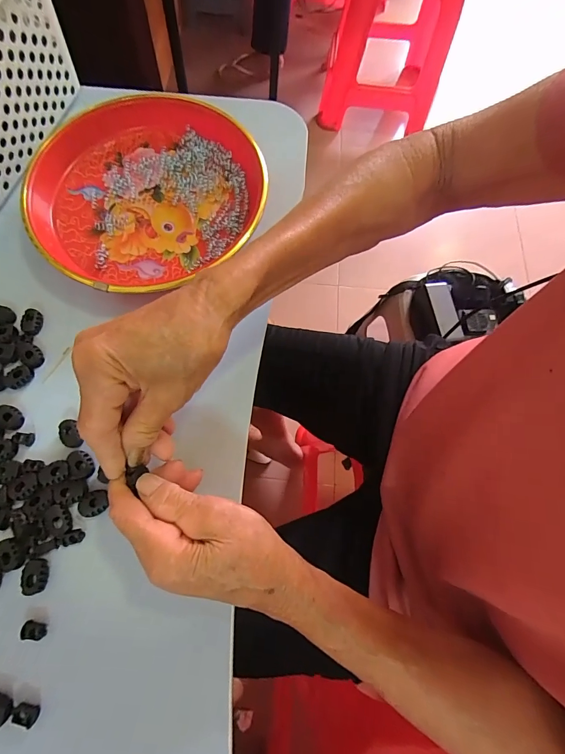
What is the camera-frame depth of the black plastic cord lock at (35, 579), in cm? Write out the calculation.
Edges: (34, 558), (34, 595)
Physical size parallel to the image plane ≈ 2.5 cm
Apparent size = 595 − 558 = 37 px
Focal length ≈ 360 px
Depth = focal length × physical size / apparent size = 360 × 2.5 / 37 = 24.3 cm
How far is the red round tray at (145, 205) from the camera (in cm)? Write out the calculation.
Edges: (20, 197), (267, 197)
Physical size parallel to the image plane ≈ 23.4 cm
Apparent size = 267 − 20 = 247 px
Depth = focal length × physical size / apparent size = 360 × 23.4 / 247 = 34.1 cm
